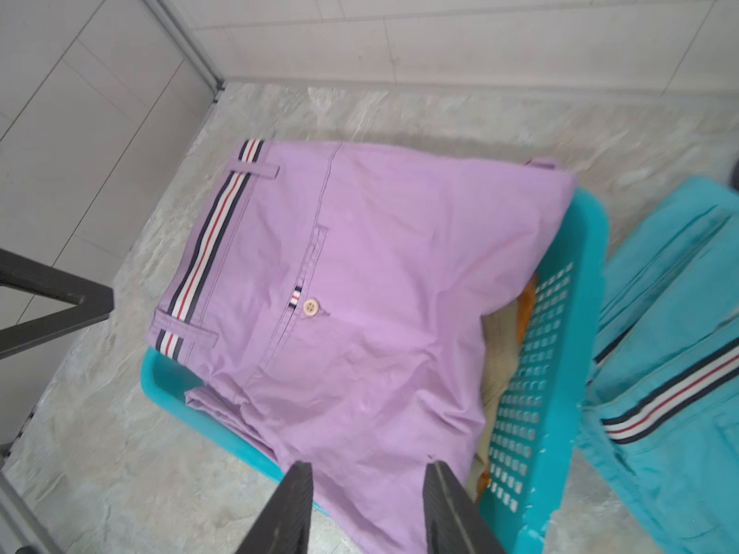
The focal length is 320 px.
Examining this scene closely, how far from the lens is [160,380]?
31.0 cm

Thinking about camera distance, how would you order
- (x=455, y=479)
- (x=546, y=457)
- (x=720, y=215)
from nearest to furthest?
(x=455, y=479) < (x=546, y=457) < (x=720, y=215)

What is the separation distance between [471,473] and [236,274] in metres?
0.27

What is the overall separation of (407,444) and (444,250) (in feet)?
0.46

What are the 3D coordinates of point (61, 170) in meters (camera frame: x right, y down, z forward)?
(-0.494, -0.159, 0.512)

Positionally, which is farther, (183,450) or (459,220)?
(183,450)

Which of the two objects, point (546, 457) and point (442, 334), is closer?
point (546, 457)

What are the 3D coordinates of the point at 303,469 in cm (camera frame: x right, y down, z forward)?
(-1.8, 5.0, 8.6)

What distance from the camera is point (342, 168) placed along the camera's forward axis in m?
0.31

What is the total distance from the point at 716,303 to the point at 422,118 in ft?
1.17

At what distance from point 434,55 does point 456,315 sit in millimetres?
350

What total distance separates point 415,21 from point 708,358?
0.43m

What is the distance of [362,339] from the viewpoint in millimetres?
270

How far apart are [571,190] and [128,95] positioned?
0.71m

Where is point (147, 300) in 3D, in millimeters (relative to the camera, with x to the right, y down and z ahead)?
(-348, 34, 496)

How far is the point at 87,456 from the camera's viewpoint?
1.408 feet

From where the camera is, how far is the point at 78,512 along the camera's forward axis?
1.319 feet

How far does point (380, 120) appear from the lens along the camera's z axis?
1.516ft

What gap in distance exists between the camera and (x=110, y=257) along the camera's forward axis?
1.925 ft

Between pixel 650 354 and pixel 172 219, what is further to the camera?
pixel 172 219

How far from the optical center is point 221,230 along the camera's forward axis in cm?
34.3

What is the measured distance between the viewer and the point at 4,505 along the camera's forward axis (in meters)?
0.44

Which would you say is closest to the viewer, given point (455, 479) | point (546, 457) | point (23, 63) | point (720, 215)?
point (455, 479)
